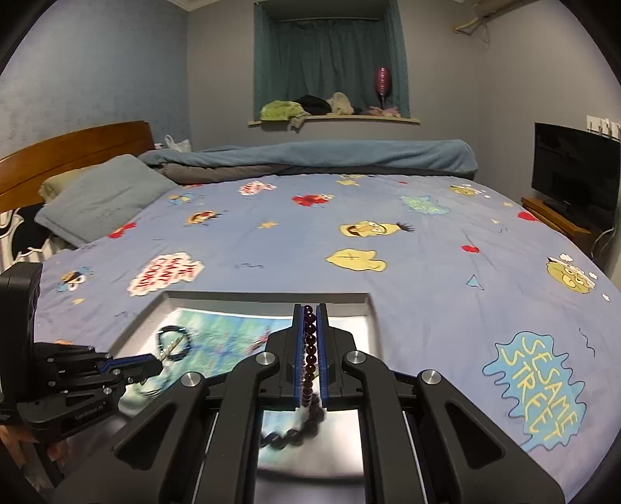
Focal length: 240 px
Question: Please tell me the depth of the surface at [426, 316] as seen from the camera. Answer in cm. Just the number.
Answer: 25.5

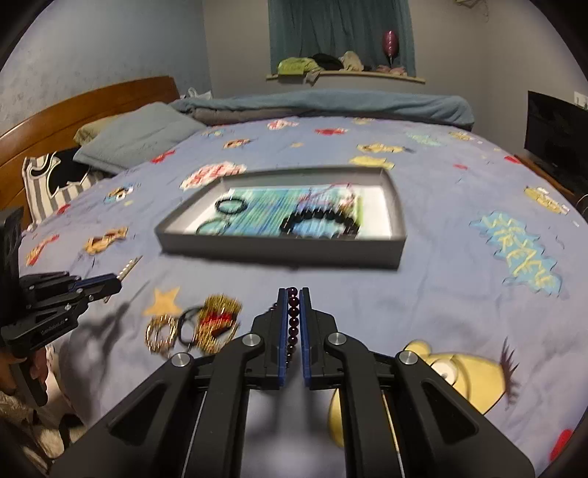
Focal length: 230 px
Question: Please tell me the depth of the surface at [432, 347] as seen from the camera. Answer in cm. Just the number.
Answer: 12.8

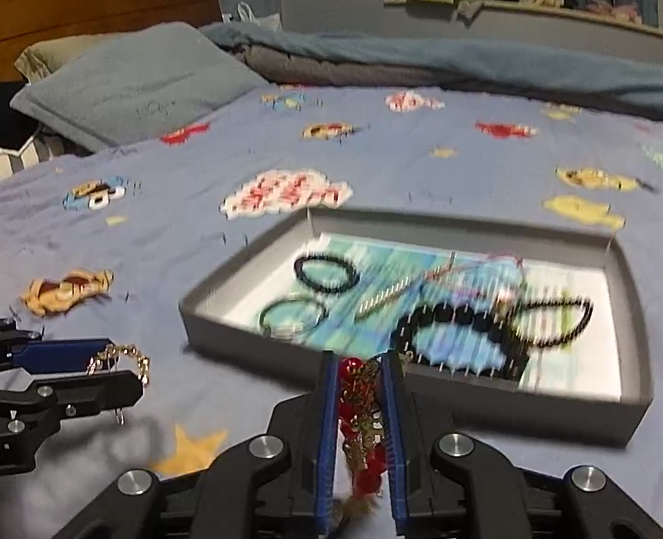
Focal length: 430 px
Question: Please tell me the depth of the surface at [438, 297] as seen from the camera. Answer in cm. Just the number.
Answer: 31.5

